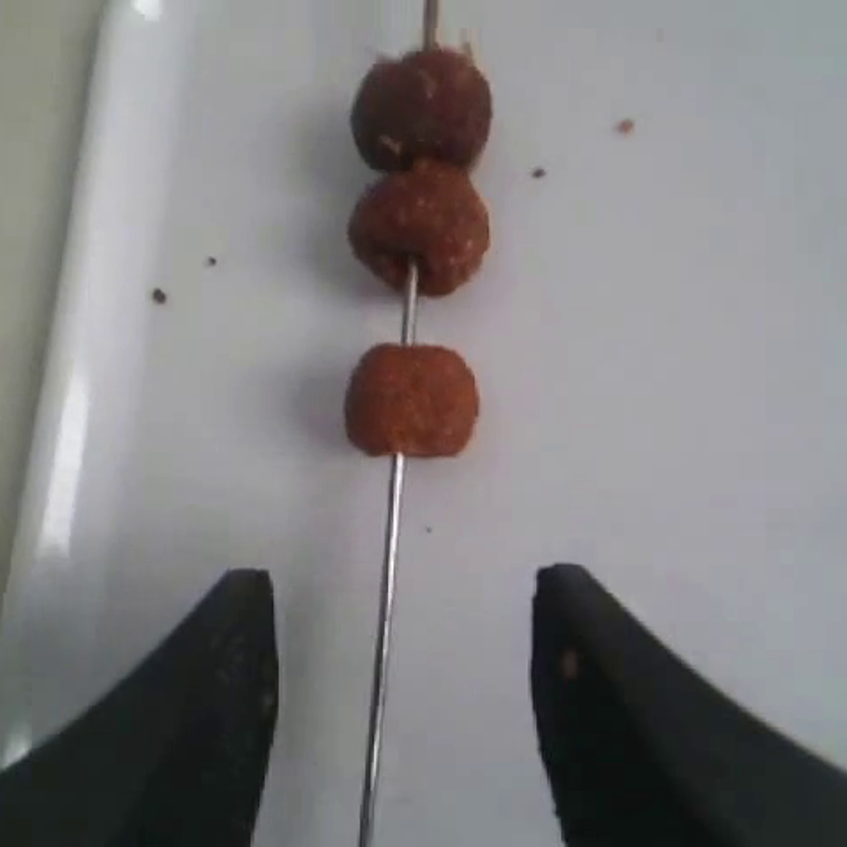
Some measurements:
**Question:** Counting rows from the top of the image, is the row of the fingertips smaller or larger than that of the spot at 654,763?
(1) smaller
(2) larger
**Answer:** 1

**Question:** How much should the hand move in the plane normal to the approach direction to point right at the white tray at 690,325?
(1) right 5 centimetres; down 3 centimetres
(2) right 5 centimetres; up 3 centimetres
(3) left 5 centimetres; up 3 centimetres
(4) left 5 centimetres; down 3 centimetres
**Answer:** 2

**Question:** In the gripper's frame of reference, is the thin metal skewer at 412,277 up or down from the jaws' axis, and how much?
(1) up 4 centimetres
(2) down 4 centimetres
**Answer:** 1

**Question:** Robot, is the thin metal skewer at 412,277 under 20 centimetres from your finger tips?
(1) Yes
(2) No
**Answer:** 1

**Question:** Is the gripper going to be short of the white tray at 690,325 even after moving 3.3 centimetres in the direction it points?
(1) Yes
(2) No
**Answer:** 1

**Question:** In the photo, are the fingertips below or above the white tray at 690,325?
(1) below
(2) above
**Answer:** 1

